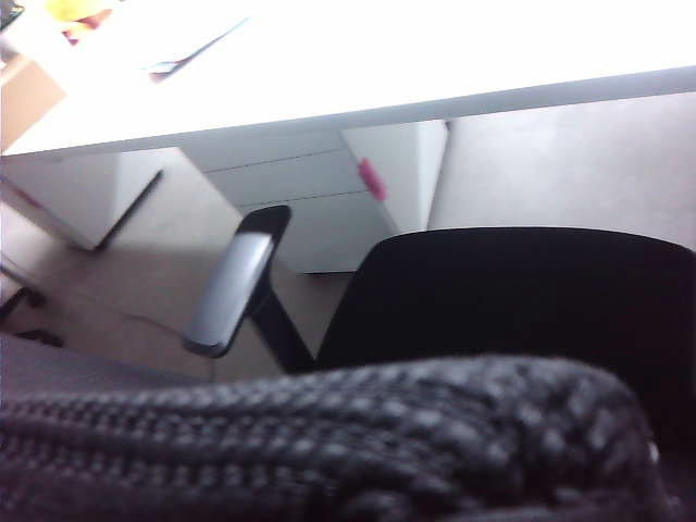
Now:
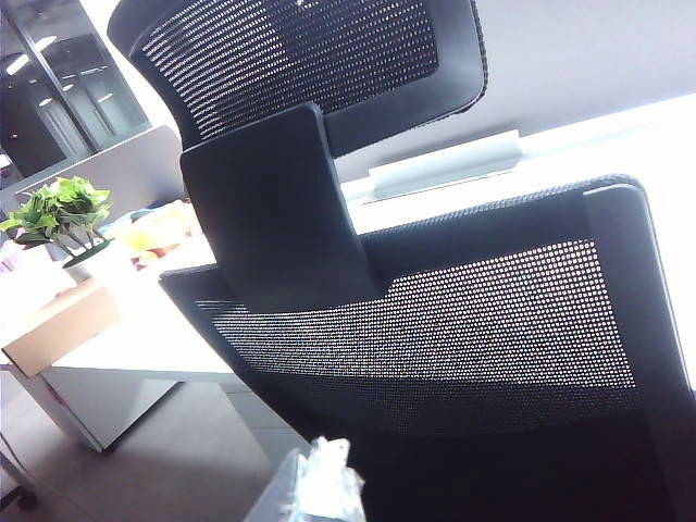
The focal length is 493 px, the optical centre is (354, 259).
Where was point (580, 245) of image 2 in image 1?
out of view
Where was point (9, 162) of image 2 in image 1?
out of view
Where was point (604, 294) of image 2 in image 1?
out of view
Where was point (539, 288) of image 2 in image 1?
out of view
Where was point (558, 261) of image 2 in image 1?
out of view
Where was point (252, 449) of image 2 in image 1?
hidden
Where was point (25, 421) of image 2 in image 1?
[9, 231]
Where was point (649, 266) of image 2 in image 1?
out of view
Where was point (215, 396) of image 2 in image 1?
[195, 187]
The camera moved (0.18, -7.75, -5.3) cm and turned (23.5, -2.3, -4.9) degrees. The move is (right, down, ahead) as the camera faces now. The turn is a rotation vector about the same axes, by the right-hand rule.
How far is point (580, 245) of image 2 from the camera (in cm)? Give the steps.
Same point in image 1: out of view, so can't triangulate
Estimated depth ≈ 30.2 cm
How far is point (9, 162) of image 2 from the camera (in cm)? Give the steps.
Same point in image 1: out of view, so can't triangulate
Estimated depth ≈ 367.9 cm
